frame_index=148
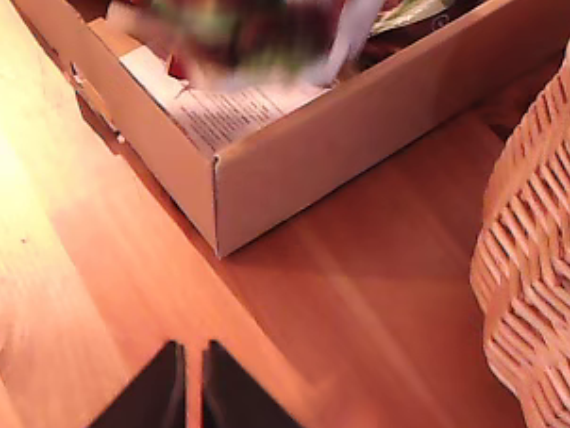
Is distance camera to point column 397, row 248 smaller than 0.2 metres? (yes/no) no
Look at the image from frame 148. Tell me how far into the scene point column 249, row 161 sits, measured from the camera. 0.300 metres
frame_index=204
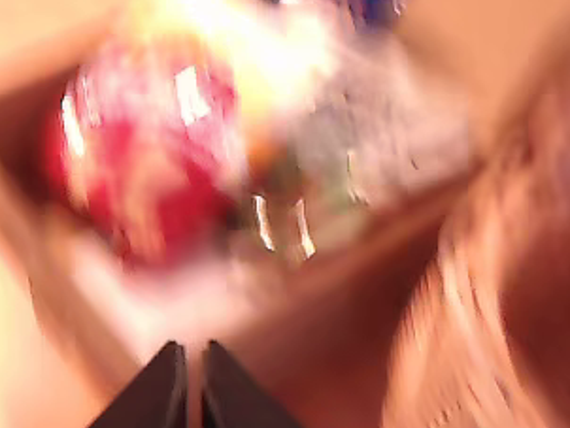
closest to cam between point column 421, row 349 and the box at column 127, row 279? point column 421, row 349
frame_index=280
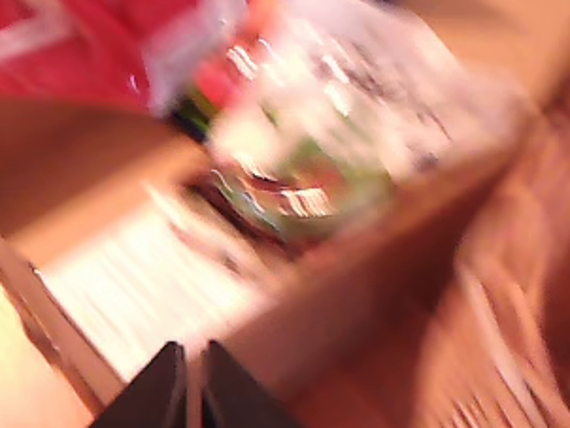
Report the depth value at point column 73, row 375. 0.361 metres
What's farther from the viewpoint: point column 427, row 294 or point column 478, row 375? point column 427, row 294
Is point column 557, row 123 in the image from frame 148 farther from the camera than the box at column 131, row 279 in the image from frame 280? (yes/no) no
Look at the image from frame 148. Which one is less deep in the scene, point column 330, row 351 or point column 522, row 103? point column 330, row 351
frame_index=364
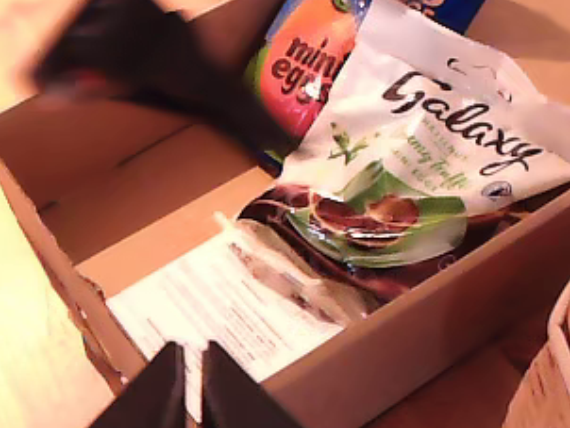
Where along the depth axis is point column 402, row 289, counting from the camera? 0.359 metres
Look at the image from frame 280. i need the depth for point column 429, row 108 0.370 metres
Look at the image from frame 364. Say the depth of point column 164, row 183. 0.445 metres
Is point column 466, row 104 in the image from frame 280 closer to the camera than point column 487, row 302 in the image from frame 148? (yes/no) no
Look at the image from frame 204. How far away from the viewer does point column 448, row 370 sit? 0.281 metres
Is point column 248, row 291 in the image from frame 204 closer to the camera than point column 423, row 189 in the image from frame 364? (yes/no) no
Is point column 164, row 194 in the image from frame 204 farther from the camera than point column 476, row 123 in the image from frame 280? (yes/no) yes
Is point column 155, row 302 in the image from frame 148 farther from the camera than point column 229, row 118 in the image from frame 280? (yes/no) no
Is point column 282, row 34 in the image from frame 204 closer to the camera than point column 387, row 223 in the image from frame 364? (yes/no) no
